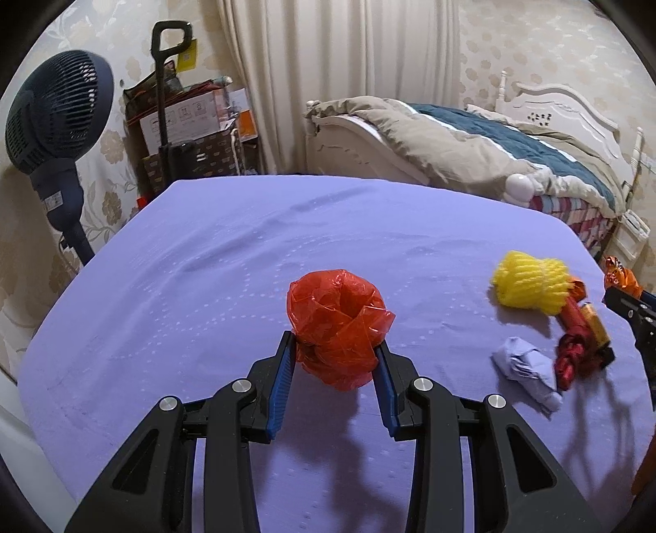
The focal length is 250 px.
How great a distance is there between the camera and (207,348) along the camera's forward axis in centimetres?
16.8

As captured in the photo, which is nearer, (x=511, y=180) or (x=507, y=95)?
(x=511, y=180)

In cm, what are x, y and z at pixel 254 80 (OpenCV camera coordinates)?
(-52.3, -133.9, 128.4)

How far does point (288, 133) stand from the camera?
1.665 meters

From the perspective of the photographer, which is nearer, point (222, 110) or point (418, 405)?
point (418, 405)

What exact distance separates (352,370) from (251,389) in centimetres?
4.3

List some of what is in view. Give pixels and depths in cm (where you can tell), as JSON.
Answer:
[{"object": "crumpled red plastic bag", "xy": [339, 323], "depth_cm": 9.5}, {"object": "dark fan", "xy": [57, 123]}, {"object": "purple-covered table", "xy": [229, 262], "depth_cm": 23.8}, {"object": "trolley", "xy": [162, 102], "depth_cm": 48.2}]

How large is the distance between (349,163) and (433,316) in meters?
1.077

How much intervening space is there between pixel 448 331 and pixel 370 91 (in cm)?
200.5

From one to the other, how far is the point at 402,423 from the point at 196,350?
16.1 cm

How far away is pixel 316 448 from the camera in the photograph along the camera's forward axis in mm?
120

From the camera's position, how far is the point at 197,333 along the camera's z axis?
0.177 m

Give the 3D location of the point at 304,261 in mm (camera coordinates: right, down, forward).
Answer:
(-25, -14, 239)

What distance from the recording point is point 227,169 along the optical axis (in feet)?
2.976

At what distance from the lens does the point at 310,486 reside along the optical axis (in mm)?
102

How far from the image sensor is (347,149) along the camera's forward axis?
1.067m

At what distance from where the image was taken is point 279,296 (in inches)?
8.15

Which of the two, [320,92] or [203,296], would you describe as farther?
[320,92]
